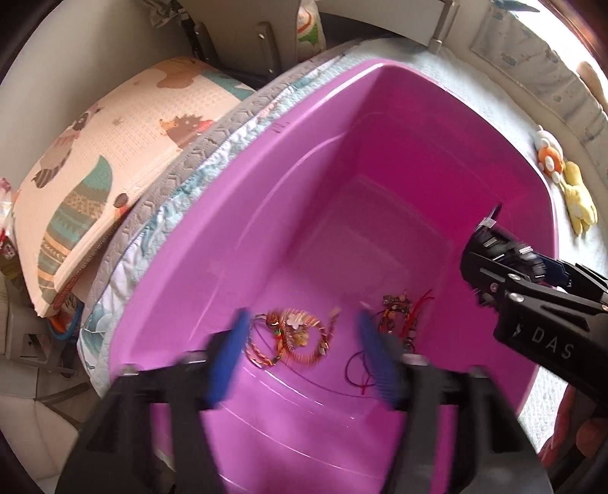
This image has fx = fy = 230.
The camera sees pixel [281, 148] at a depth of 0.129 m.
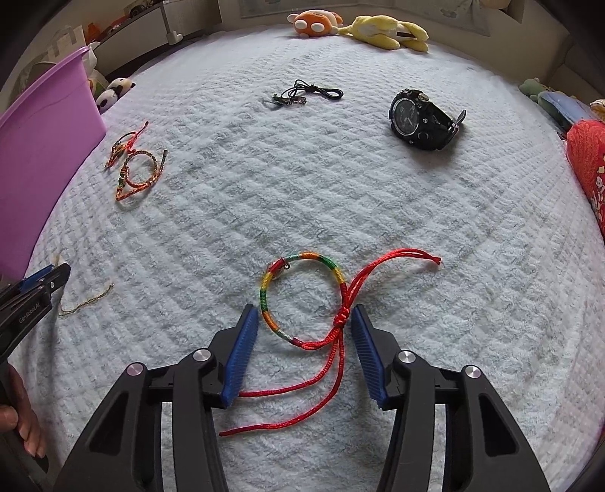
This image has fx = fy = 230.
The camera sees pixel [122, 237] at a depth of 0.143 m.
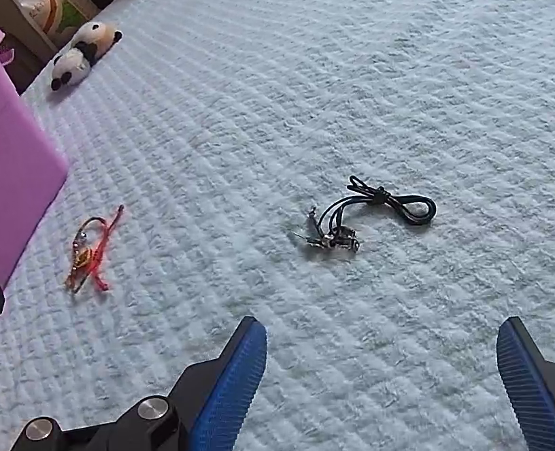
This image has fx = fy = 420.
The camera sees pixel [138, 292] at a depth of 0.293 m.
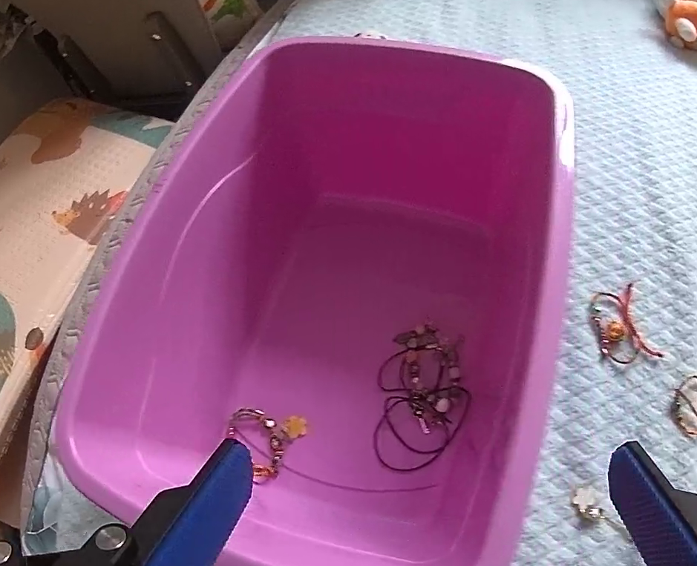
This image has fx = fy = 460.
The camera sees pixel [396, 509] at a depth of 0.339 m.
